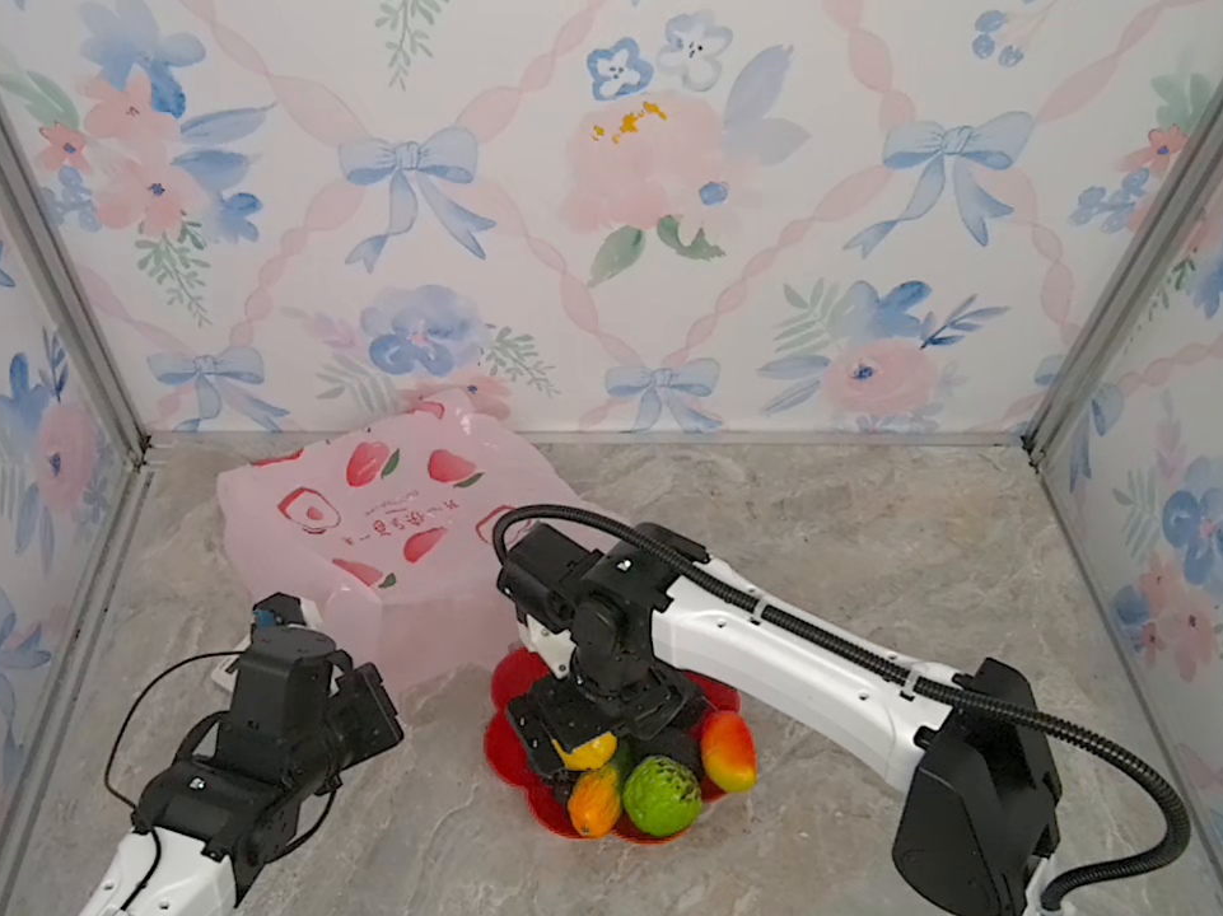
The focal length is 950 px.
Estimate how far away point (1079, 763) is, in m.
0.959
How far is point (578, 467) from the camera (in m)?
1.220
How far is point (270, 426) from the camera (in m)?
1.274
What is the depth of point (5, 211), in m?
0.984
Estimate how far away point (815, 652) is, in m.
0.558
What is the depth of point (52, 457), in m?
1.101
